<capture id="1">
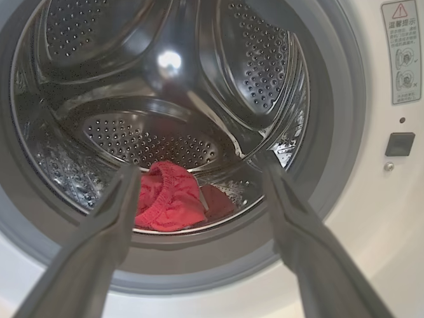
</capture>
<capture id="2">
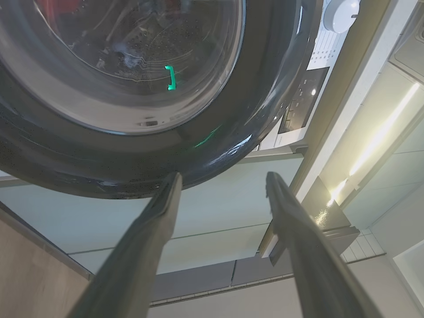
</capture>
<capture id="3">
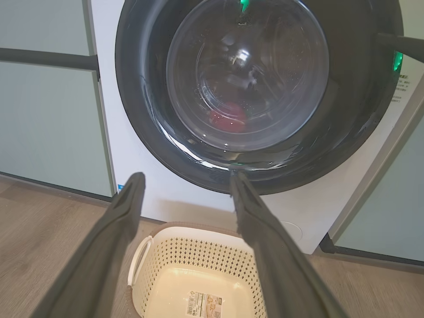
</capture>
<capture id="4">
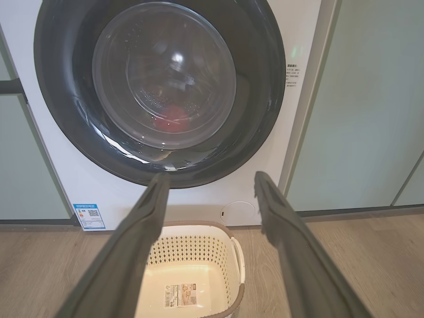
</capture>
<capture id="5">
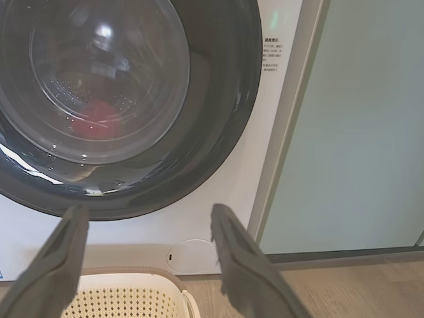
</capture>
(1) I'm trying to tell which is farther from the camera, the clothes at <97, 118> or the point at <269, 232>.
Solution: the point at <269, 232>
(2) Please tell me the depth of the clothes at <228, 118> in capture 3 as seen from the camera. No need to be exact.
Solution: 47 cm
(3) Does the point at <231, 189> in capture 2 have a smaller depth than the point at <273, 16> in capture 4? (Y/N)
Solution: N
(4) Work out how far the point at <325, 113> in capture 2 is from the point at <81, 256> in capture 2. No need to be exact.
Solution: 100 cm
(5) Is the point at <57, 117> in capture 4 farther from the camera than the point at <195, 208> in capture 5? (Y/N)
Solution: N
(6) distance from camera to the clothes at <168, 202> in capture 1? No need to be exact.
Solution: 41 cm
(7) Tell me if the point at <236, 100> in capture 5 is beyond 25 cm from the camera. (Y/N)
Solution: Y
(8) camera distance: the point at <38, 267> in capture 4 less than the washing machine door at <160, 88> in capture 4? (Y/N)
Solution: N
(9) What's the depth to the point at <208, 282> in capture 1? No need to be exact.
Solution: 33 cm
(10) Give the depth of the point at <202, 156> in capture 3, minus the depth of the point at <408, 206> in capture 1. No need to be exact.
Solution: 20 cm
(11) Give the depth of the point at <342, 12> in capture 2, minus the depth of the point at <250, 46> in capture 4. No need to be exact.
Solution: -9 cm
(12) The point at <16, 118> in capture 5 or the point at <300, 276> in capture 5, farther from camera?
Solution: the point at <300, 276> in capture 5
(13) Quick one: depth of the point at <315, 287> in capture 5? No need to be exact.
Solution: 77 cm
